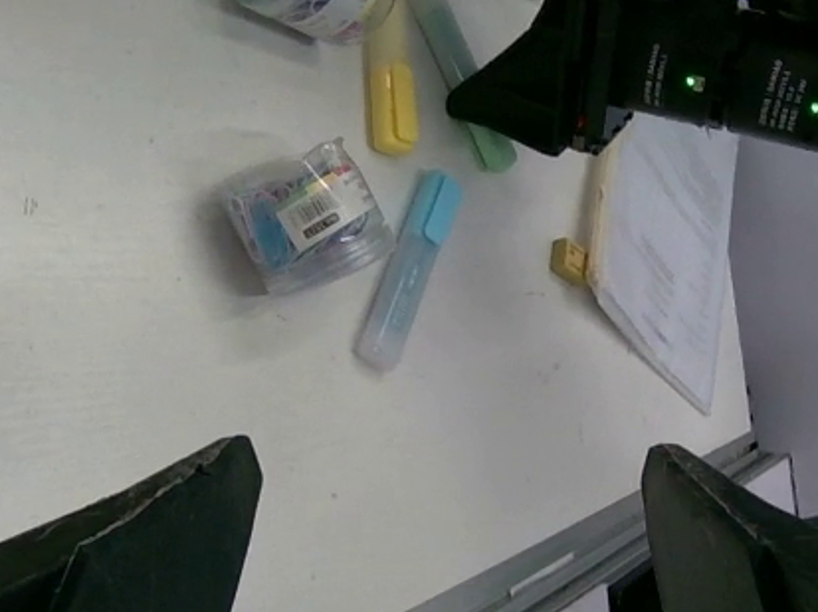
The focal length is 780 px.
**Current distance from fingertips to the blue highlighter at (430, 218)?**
28.0 centimeters.

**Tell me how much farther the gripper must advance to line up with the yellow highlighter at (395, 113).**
27.0 centimeters.

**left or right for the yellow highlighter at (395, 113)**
Left.

